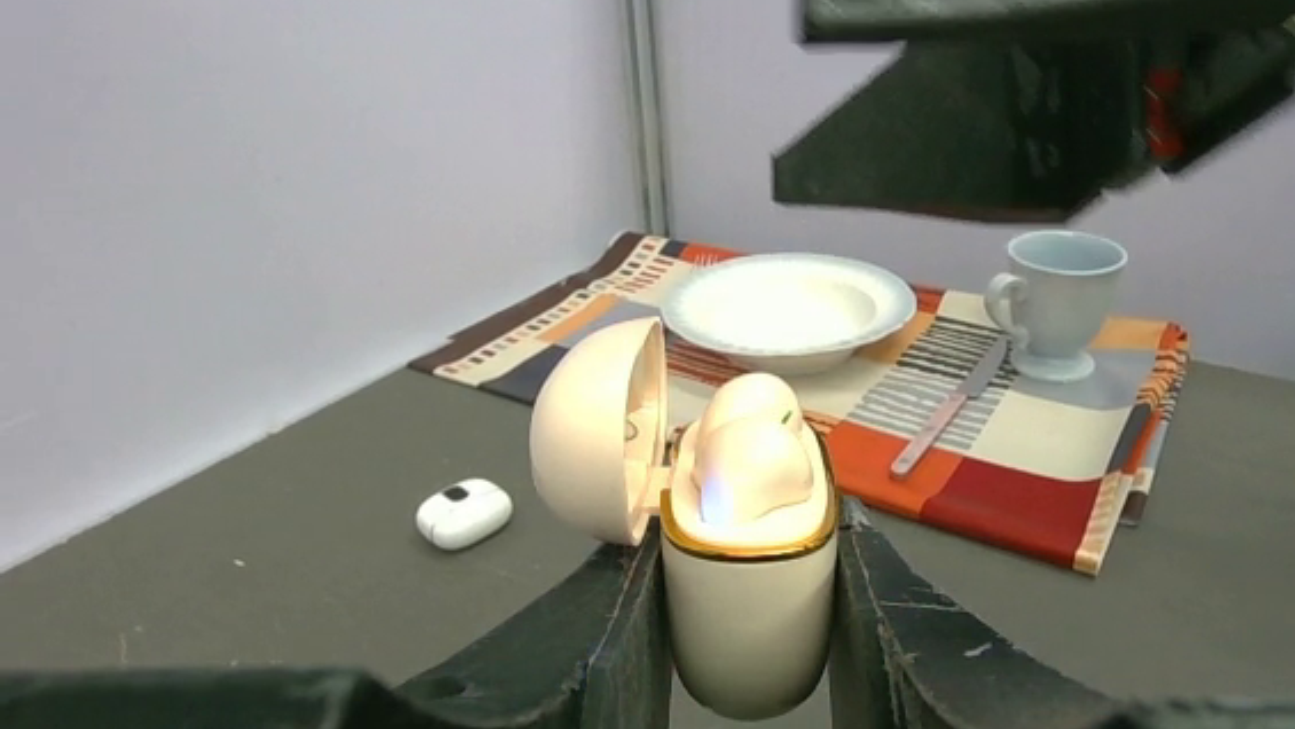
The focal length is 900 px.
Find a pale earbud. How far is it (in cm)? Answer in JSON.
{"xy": [757, 471], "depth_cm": 11.0}
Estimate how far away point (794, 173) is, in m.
0.23
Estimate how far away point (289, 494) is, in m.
0.60
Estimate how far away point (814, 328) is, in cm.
75.8
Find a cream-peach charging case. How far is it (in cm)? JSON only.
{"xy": [750, 585], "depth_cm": 10.6}
